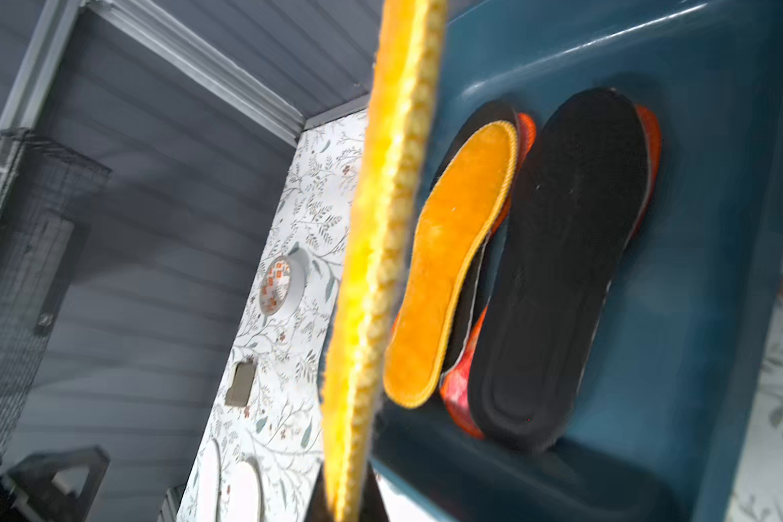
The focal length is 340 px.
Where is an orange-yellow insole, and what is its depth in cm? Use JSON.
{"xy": [464, 204], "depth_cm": 27.7}
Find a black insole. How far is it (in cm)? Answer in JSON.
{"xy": [581, 181], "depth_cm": 22.1}
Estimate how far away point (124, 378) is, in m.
0.600
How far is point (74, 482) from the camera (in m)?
0.219
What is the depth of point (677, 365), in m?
0.183
